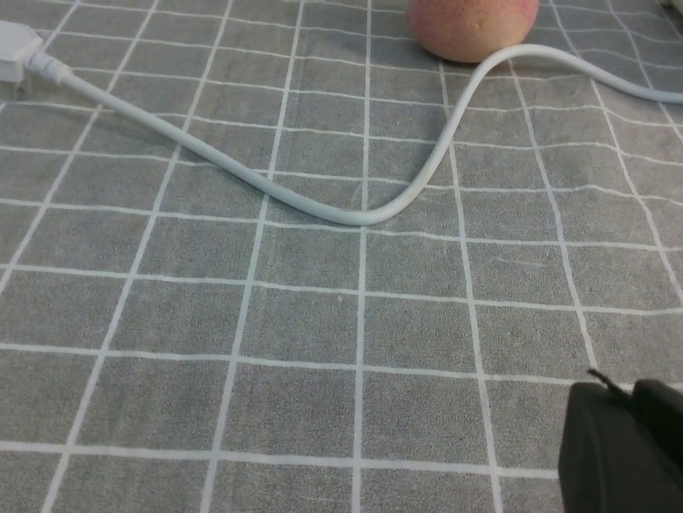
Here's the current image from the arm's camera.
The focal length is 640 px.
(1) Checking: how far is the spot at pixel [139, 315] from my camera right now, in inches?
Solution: It's 9.0 in away.
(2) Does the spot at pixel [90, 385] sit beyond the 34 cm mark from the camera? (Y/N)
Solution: N.
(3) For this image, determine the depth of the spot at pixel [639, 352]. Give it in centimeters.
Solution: It's roughly 25.0 cm from the lens.
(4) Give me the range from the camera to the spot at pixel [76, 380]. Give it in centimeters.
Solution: Around 20.8 cm.
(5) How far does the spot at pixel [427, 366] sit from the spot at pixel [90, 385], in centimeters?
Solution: I'd say 11.3 cm.
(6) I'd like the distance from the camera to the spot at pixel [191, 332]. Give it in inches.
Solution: 9.0 in.
